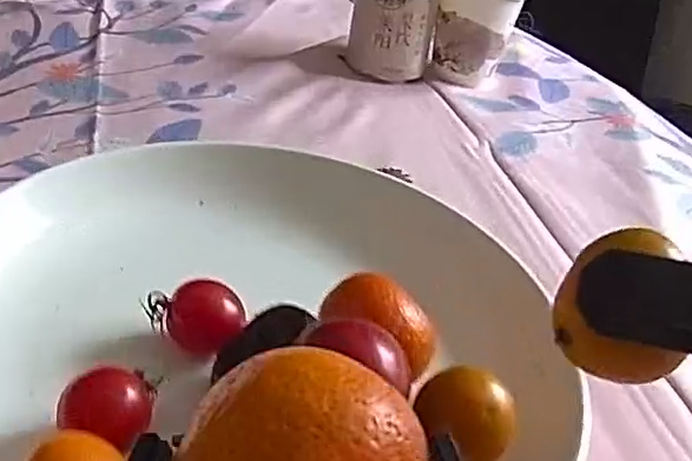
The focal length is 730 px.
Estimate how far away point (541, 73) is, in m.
0.592
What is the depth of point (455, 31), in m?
0.539
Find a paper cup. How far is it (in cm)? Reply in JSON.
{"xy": [475, 7], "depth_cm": 52.2}
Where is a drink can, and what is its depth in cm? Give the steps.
Position in the image: (390, 39)
Endpoints: (352, 13), (432, 25)
Apparent size = √((432 - 352)² + (25 - 13)²) = 81 px
Real size ≈ 6.2 cm
Depth = focal length · real size / apparent size = 730 · 6.2 / 81 = 55.9 cm
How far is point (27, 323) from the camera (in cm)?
27.8
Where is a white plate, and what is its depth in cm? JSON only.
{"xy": [37, 289], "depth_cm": 29.0}
